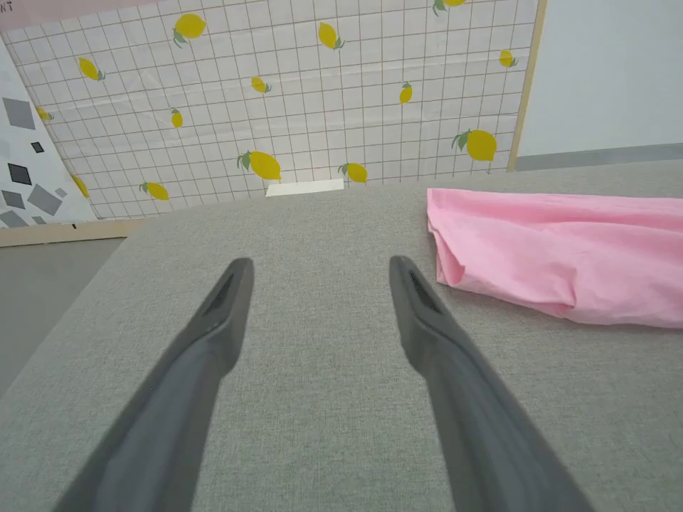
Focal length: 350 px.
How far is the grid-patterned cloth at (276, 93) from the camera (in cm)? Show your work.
Actual size ≈ 123.8 cm
Edge pixels: (45, 122), (528, 62)
Size in the image = √((528 − 45)² + (122 − 62)²) = 487 px
Distance from the camera = focal length × actual size ÷ size in the image = 350 × 123.8 ÷ 487 = 89.0 cm
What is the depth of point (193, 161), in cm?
97.0
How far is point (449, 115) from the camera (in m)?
0.88
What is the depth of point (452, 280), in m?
0.27
